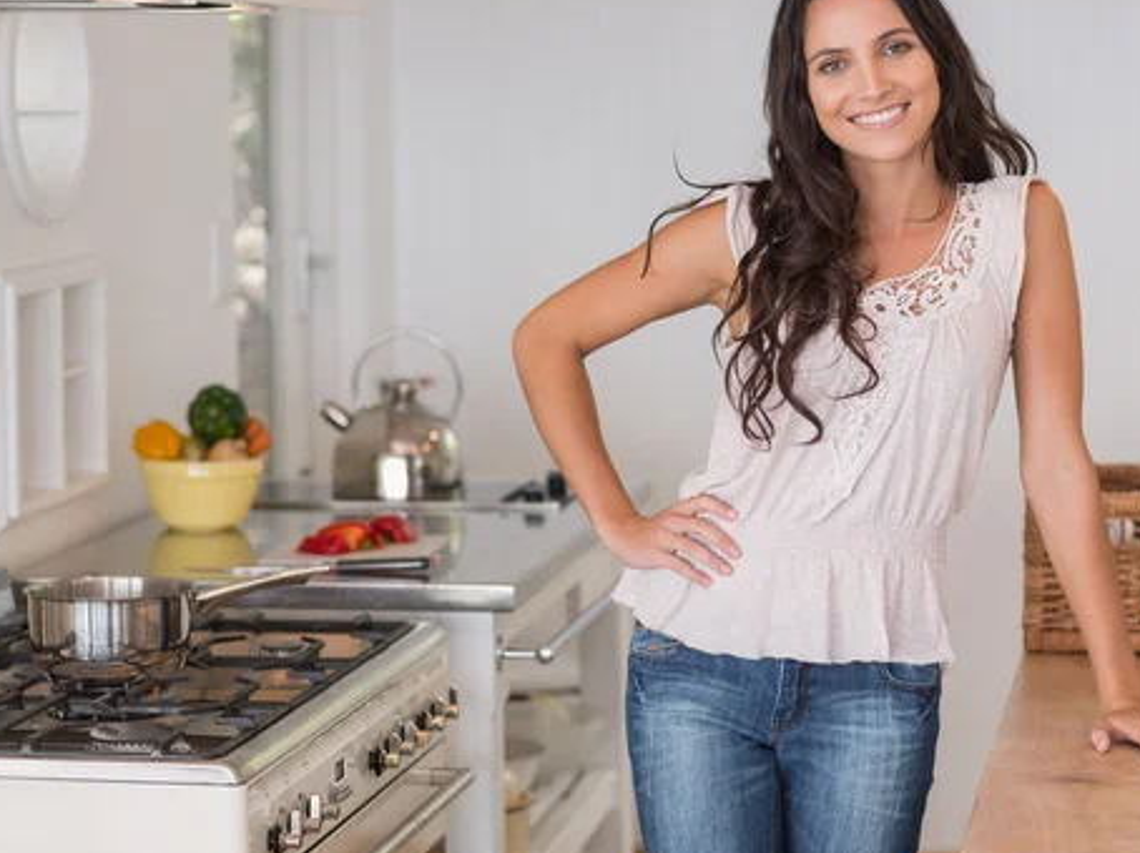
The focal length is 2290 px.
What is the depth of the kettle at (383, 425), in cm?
372.9
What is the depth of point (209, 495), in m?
3.342
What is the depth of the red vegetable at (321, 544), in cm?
318.2
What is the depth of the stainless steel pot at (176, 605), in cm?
248.4
